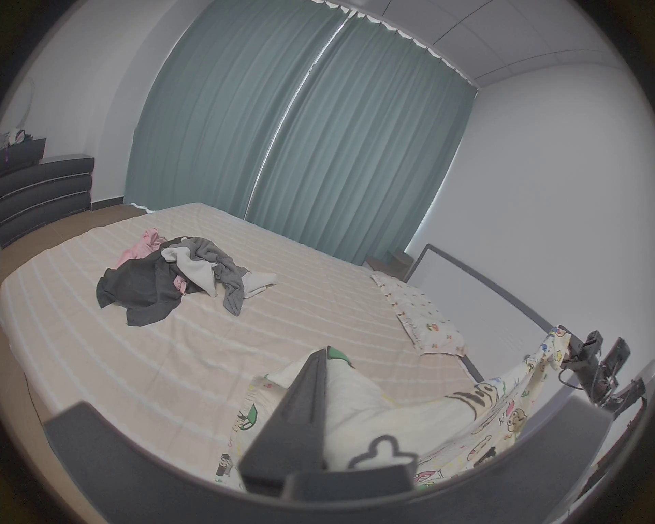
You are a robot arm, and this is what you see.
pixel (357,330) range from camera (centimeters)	69.3
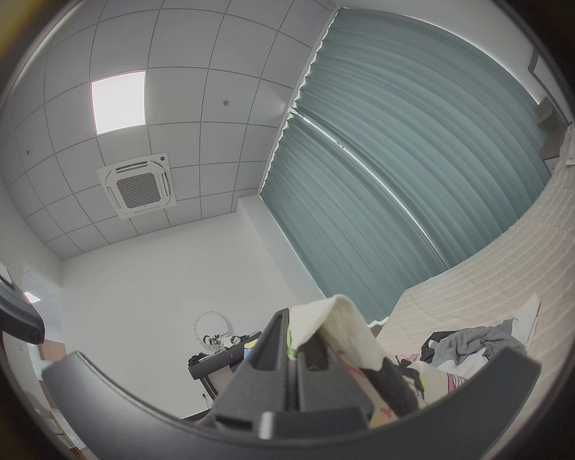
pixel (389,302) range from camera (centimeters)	145.1
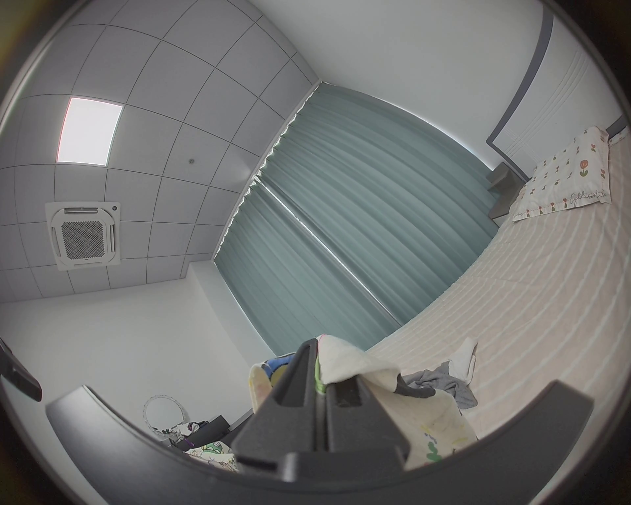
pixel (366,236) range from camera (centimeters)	158.2
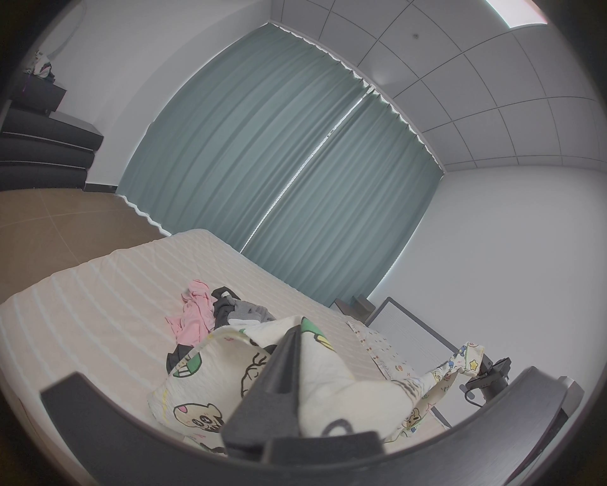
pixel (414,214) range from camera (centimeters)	192.4
